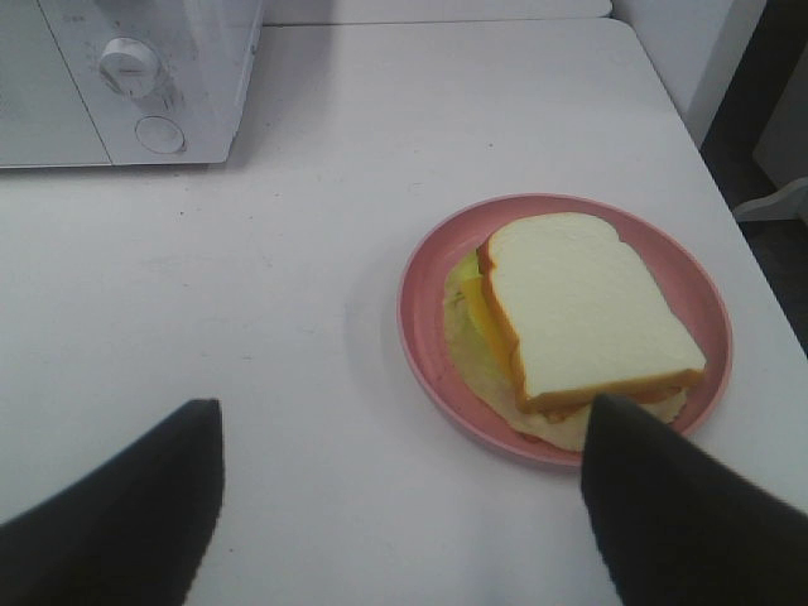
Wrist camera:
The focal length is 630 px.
the sandwich at (581, 309) sideways distance from gripper (centimeters; use signs: + is right) = 10.9
the plate at (429, 314) fingertip range (centimeters) = 29.8
depth at the sandwich at (581, 309) (centimeters) = 37.0
